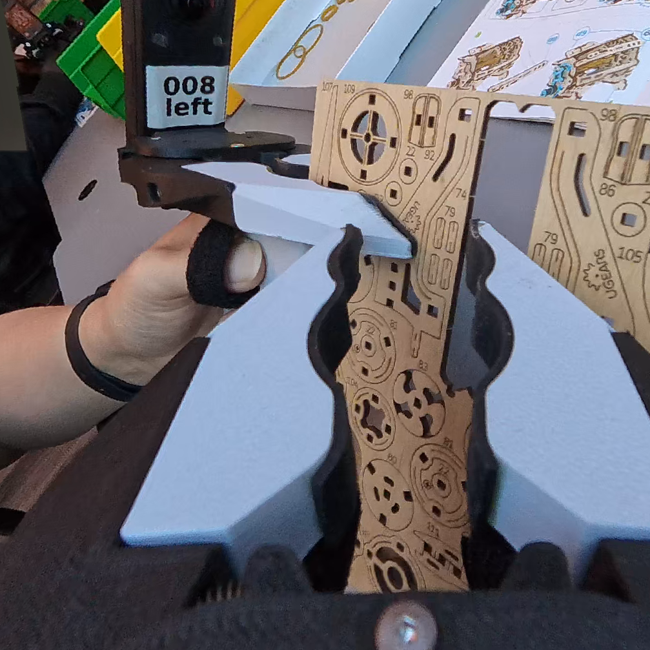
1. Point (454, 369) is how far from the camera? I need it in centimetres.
14.8
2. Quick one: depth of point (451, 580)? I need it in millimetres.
161
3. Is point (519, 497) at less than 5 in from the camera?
Yes
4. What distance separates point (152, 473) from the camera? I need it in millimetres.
78
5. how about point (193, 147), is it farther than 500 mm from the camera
No
